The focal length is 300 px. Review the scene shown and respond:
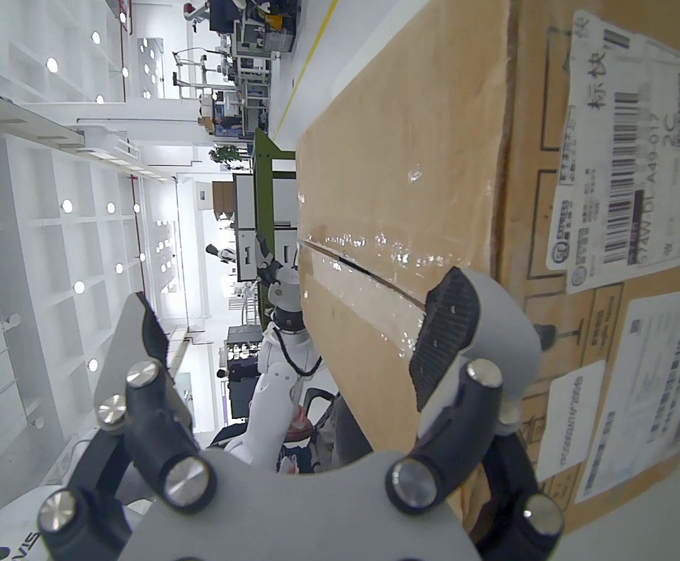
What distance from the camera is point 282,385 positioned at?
49.0cm

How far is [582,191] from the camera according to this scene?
0.100m

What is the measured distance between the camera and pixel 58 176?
416.5cm

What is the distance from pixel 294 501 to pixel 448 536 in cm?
2.8

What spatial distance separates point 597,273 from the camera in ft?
0.360

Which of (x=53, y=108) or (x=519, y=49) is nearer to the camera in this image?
(x=519, y=49)

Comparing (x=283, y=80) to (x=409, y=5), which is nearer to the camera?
(x=409, y=5)

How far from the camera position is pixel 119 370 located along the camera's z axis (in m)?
0.078

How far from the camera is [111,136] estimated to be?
442.3cm

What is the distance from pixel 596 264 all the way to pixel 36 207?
5857 mm

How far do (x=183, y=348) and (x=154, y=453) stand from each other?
268.24 inches

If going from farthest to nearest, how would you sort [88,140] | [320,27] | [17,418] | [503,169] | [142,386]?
[88,140] → [17,418] → [320,27] → [503,169] → [142,386]

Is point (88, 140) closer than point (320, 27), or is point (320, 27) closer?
point (320, 27)

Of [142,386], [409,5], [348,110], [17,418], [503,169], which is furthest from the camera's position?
[17,418]

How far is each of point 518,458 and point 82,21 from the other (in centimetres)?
736.4

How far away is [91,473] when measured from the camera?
6.1 cm

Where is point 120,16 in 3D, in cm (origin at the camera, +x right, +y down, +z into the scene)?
(-429.3, -522.7, 505.7)

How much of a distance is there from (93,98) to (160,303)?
4090 mm

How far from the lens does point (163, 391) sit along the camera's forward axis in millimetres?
72

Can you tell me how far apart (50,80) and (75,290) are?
10.624ft

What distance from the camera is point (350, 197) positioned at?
0.692 feet

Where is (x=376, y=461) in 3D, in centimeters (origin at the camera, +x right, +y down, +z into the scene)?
(0.7, 3.8, 6.3)

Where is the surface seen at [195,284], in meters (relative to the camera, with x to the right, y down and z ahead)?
(-3.155, 0.080, 6.191)
